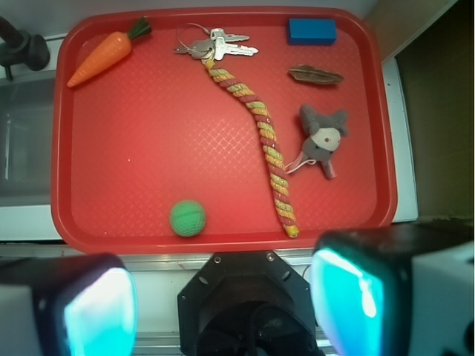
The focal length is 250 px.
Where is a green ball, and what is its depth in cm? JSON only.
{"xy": [186, 218], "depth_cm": 24.4}
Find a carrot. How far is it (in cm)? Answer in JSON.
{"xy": [100, 57], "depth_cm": 27.8}
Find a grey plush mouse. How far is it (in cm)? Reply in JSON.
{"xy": [323, 137], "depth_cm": 25.6}
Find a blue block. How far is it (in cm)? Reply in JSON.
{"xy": [312, 30], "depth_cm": 29.1}
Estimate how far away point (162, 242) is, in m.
0.269
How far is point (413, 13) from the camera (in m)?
0.227
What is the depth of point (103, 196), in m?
0.281
